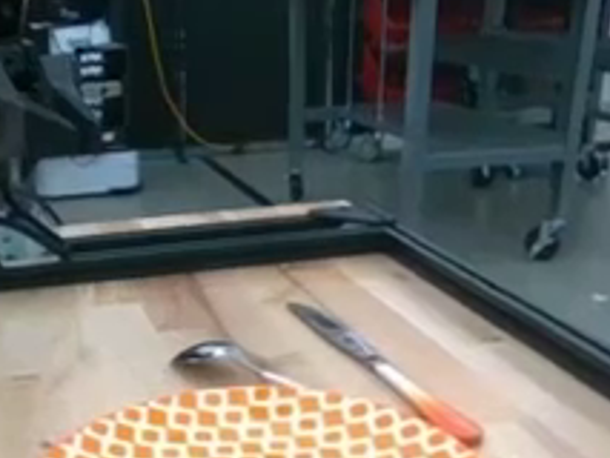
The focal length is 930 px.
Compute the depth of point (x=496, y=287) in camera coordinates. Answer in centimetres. 71.1 cm
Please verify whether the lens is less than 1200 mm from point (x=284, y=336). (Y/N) Y
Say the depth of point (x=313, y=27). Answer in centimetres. 474.2 cm
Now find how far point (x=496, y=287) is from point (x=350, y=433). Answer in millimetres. 257 mm
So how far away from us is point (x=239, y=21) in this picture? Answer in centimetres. 502.5 cm
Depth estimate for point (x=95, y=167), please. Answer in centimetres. 454.3 cm
